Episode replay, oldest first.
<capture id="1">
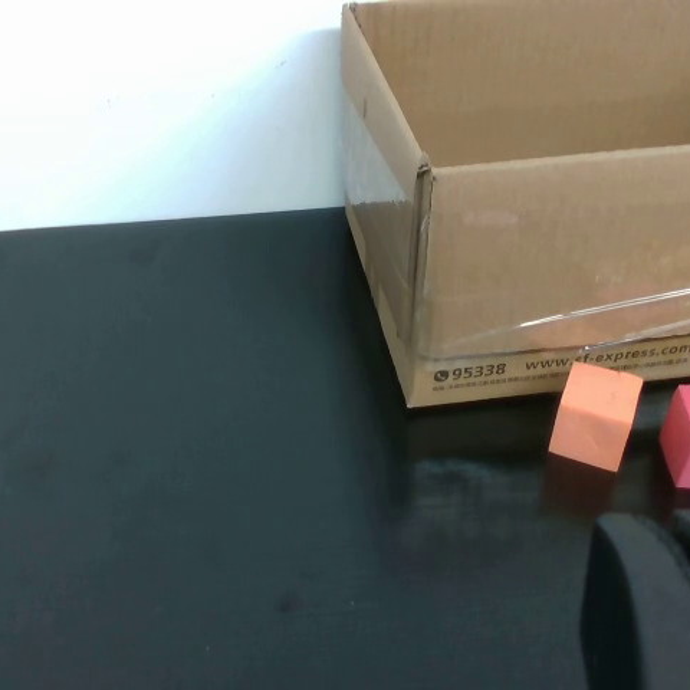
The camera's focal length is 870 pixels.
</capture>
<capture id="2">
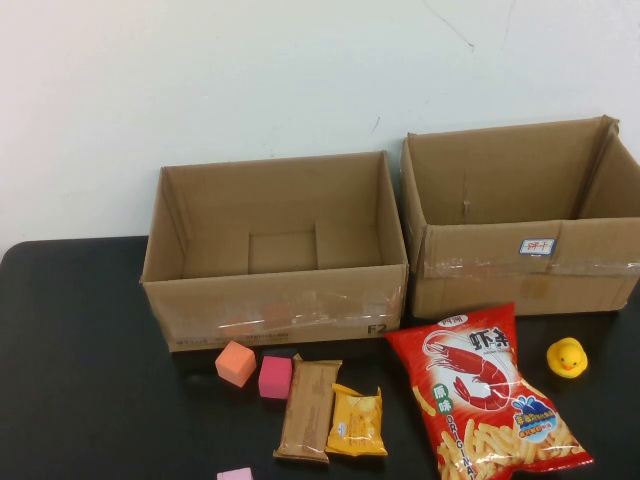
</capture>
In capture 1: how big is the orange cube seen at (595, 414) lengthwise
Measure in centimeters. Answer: Probably 5.0 centimetres.
